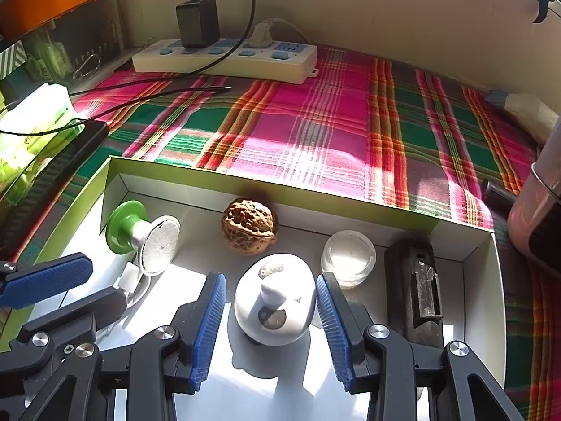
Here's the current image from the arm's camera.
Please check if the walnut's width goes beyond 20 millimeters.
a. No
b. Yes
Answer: b
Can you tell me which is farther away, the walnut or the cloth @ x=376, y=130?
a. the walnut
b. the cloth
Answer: b
